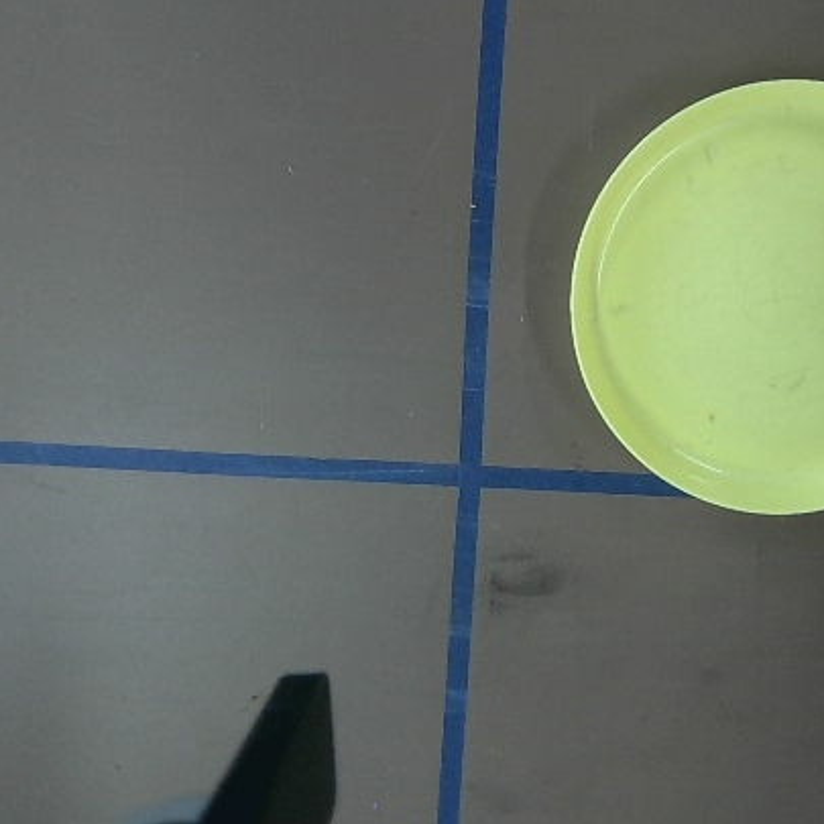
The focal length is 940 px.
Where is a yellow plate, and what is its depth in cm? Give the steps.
Pixel: (784, 302)
Endpoints: (786, 80), (786, 511)
Apparent span = 511 - 80 = 431 px
Physical span ≈ 18.6 cm
Depth = focal length * physical span / apparent span = 940 * 18.6 / 431 = 40.6 cm
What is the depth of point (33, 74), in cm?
39.7
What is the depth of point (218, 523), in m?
0.42
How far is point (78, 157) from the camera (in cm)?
40.2
